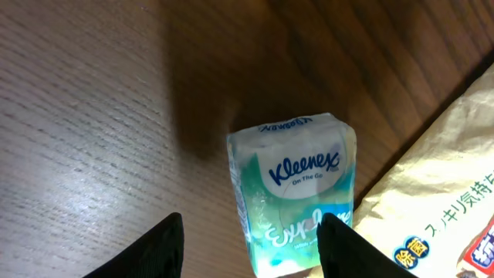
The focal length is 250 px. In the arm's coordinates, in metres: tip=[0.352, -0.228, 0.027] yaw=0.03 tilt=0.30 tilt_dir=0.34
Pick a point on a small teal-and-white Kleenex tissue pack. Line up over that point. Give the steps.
Small teal-and-white Kleenex tissue pack: at (297, 192)
Spot straight below the gripper: (241, 216)
Offset right in the picture ≈ 0.022 m
Offset up in the picture ≈ 0.010 m
Picture right, in the arm's axes = (cos(yaw), sin(yaw)) = (cos(0.03), sin(0.03)) = (1.000, 0.030)
Picture up, in the arm's axes = (-sin(yaw), cos(yaw)) = (-0.030, 1.000)
Move = offset right · picture right + offset up · picture up = 0.022 · (1.000, 0.030) + 0.010 · (-0.030, 1.000) = (0.022, 0.011) m
New position = tip + move = (0.352, -0.228) + (0.022, 0.011) = (0.374, -0.217) m
Distance to move = √(0.022² + 0.011²) = 0.025 m
Lined up already (within 0.02 m)? 0.025 ≥ 0.02, so no
